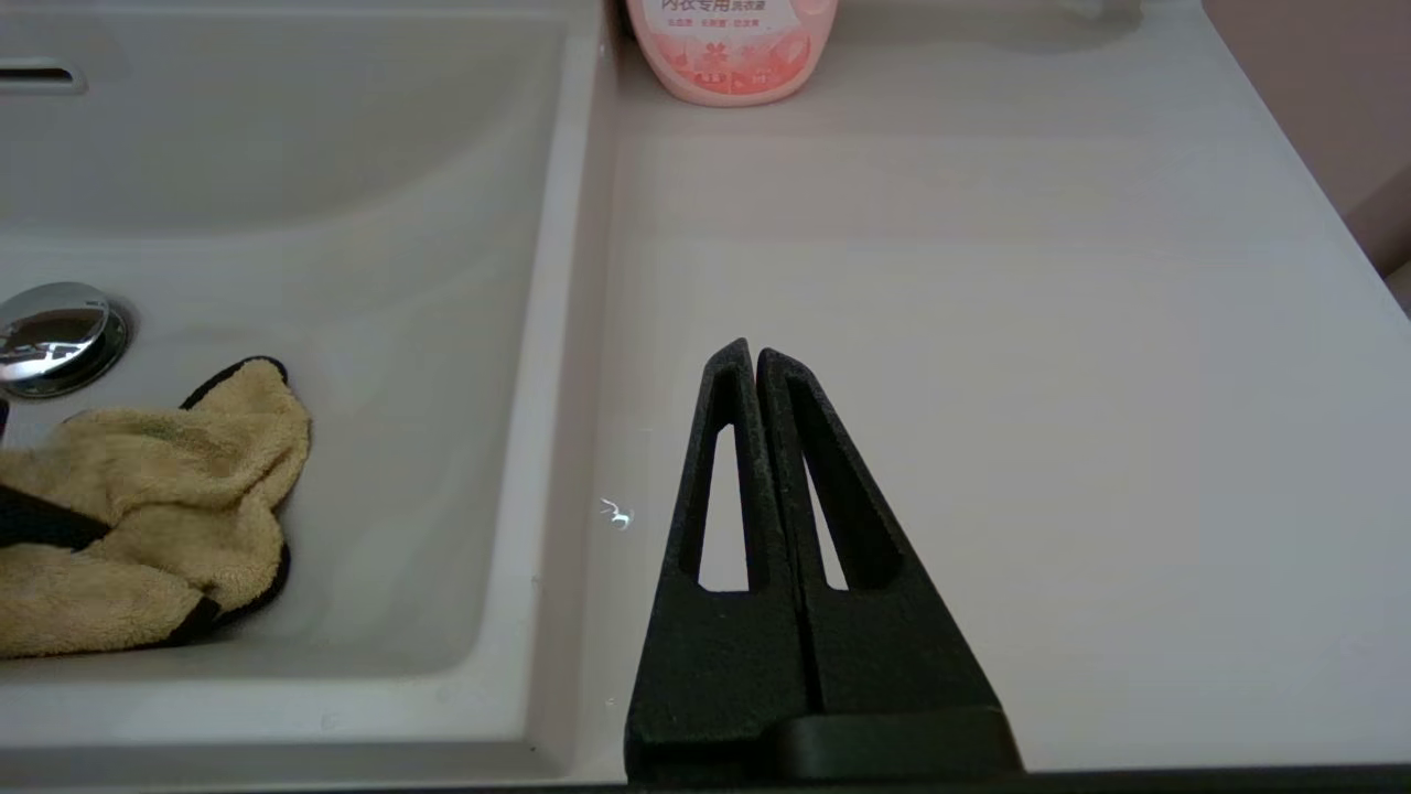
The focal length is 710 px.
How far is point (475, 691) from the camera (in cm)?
18.2
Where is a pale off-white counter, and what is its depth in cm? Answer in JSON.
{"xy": [991, 331], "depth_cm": 32.0}
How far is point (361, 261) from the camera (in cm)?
39.2
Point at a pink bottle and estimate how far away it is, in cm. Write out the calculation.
Pixel: (733, 44)
Endpoints: (642, 53), (821, 53)
Apparent size = 821 - 642 = 179 px
Actual size ~ 9.5 cm
Distance from the camera = focal length * actual size / apparent size = 710 * 9.5 / 179 = 37.7 cm
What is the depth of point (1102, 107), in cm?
39.6
